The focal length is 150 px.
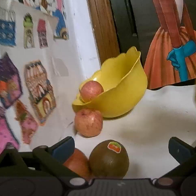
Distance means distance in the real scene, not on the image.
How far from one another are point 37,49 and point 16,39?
0.204 feet

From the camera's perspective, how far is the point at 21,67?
0.205 m

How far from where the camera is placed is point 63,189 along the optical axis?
0.055 meters

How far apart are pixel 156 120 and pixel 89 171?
0.207 meters

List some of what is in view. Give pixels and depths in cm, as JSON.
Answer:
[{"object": "kiwi", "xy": [109, 160], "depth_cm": 17.3}, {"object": "white-clothed table", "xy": [160, 123], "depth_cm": 30.5}]

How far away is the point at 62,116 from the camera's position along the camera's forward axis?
0.309 m

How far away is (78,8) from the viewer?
0.487 metres

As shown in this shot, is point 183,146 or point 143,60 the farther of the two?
point 143,60

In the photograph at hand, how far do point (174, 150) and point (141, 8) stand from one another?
0.782m

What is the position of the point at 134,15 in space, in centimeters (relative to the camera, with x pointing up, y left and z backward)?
(43.3, -17.6, -67.9)

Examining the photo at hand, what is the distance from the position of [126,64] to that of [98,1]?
0.272 m

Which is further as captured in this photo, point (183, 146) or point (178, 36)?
point (178, 36)

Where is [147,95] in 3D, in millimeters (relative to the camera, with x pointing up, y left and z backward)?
(7, -160, -473)

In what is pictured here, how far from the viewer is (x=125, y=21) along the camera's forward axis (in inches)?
26.95

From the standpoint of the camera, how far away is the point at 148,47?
733mm

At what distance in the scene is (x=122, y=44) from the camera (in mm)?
716

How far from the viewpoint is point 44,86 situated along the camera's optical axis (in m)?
0.264

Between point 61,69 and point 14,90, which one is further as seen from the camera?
point 61,69
